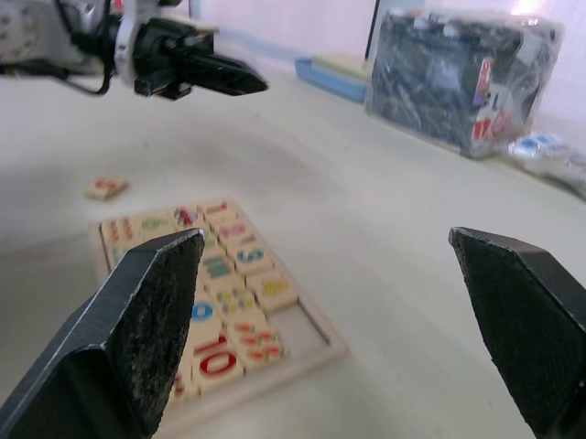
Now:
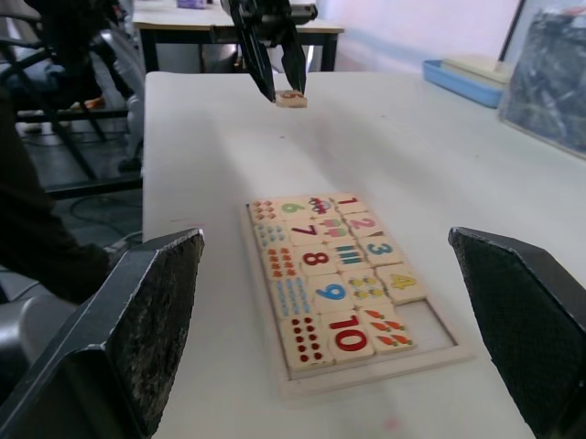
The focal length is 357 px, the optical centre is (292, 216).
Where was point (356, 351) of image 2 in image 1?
[224, 375]
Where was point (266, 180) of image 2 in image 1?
[126, 194]
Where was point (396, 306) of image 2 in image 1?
[267, 316]
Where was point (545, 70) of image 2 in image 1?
[397, 67]
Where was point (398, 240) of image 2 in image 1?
[270, 242]
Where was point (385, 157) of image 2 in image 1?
[258, 158]
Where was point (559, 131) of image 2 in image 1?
[416, 121]
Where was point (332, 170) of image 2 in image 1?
[202, 176]
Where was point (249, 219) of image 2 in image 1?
[101, 244]
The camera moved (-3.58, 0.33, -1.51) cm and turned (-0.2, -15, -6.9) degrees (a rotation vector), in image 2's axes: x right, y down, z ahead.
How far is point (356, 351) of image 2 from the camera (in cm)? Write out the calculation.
Match in image 1: (224, 375)
Lens distortion: small
Without the rotation = (224, 375) rotated by (0.2, 15, 6.9) degrees = (300, 367)
Disparity in x = 300 - 356 = -56 px
Pixels from centre = 300 - 292 = 8 px
Depth = (focal length × move right - pixels from centre × move ahead) / disparity = (357 × (-3.58) - 8 × (-1.51)) / (-56) = (-1278.06 - (-12.08)) / (-56) = -1265.98 / (-56) = 22.6 cm
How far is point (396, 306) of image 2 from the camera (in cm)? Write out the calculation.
Match in image 1: (267, 316)
Lens distortion: small
Without the rotation = (267, 316) rotated by (0.2, 15, 6.9) degrees = (349, 318)
Disparity in x = 349 - 396 = -47 px
Pixels from centre = 349 - 292 = 57 px
Depth = (focal length × move right - pixels from centre × move ahead) / disparity = (357 × (-3.58) - 57 × (-1.51)) / (-47) = (-1278.06 - (-86.07)) / (-47) = -1191.99 / (-47) = 25.4 cm
